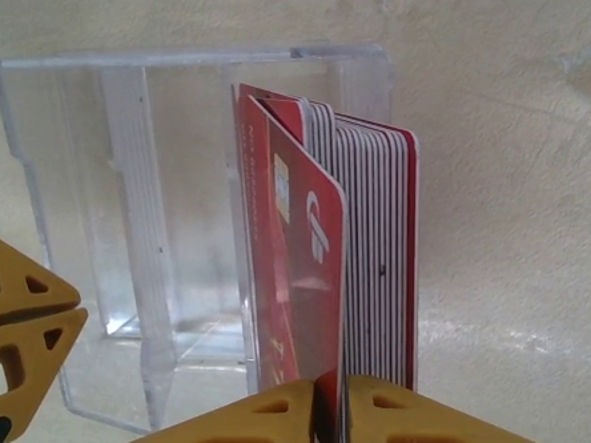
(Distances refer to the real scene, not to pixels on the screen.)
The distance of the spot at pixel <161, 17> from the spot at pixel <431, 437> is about 15 cm.
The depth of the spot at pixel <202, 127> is 17 cm.
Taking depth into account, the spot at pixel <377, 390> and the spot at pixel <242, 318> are 11 cm apart.
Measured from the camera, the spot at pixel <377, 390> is 8 cm away.
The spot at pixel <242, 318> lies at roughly 19 cm from the camera.
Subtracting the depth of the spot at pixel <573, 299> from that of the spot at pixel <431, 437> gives -9 cm.
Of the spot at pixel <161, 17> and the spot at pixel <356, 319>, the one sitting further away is the spot at pixel <161, 17>.
